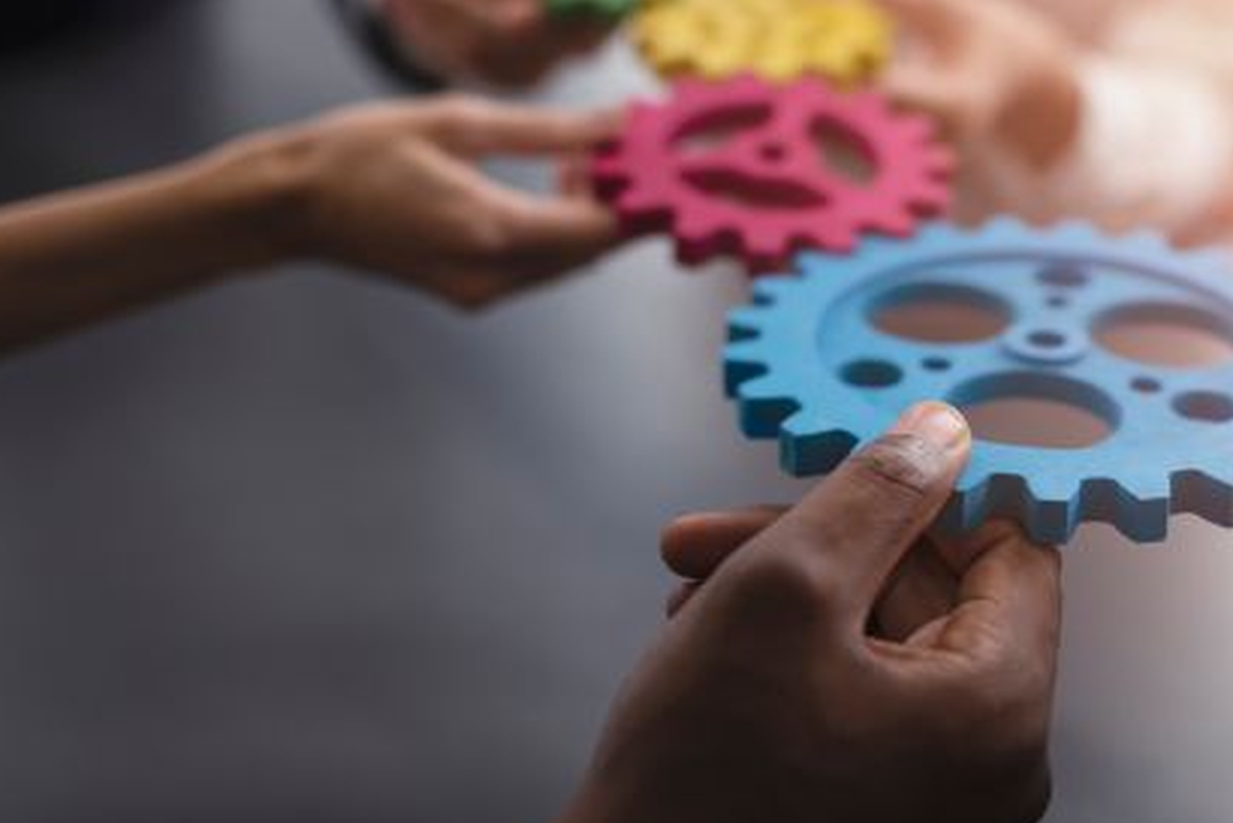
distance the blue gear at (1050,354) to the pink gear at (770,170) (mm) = 123
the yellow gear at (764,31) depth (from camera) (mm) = 767
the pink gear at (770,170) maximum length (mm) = 104
